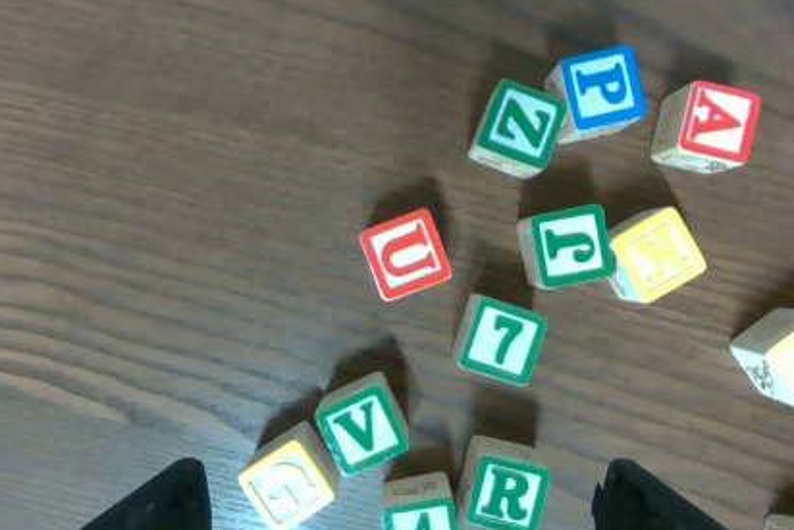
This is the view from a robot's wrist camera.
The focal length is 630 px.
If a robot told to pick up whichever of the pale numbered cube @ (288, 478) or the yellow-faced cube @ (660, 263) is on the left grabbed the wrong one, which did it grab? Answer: the yellow-faced cube
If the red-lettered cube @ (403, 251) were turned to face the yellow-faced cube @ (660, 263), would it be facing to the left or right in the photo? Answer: right
